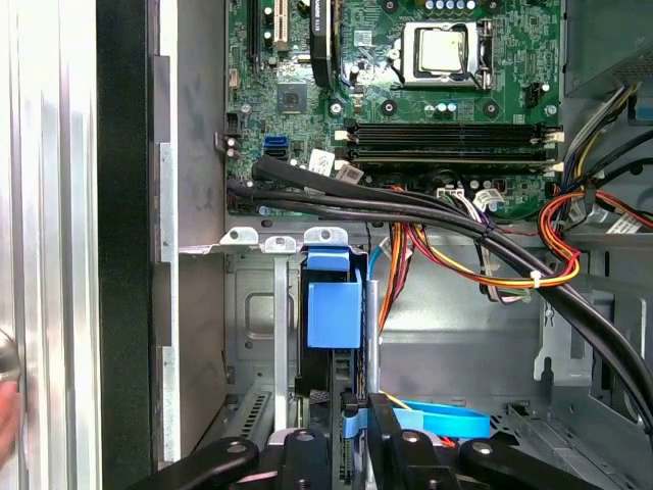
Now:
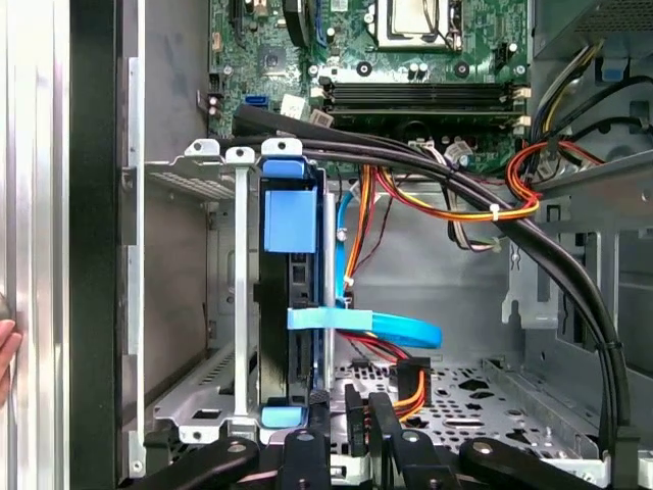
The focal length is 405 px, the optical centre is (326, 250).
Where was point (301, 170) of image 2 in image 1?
[347, 264]
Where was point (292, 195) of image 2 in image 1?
[336, 287]
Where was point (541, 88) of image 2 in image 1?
[572, 126]
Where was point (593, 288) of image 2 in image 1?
[643, 368]
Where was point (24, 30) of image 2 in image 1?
[30, 61]
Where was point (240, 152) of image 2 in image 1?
[280, 240]
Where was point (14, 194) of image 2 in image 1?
[22, 234]
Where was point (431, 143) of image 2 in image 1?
[460, 190]
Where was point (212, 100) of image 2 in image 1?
[230, 141]
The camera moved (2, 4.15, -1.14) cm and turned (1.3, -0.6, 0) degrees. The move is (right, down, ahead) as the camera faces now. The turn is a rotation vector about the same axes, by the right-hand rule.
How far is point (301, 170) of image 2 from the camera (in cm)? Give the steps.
Match in image 1: (347, 264)
Lens distortion: small
Without the rotation = (347, 264) rotated by (-1.3, 0.6, 0) degrees = (351, 273)
Disparity in y = 273 - 170 = 103 px
Pixels from centre = 273 - 250 = 23 px
Depth = (focal length × move down - pixels from centre × move ahead) / disparity = (405 × 4.15 - 23 × (-1.14)) / 103 = (1680.75 - (-26.22)) / 103 = 1706.97 / 103 = 16.6 cm
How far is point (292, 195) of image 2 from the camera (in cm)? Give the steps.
Match in image 1: (336, 287)
Lens distortion: small
Without the rotation = (336, 287) rotated by (-1.3, 0.6, 0) degrees = (340, 296)
Disparity in y = 296 - 195 = 101 px
Pixels from centre = 296 - 250 = 46 px
Depth = (focal length × move down - pixels from centre × move ahead) / disparity = (405 × 4.15 - 46 × (-1.14)) / 101 = (1680.75 - (-52.44)) / 101 = 1733.19 / 101 = 17.2 cm
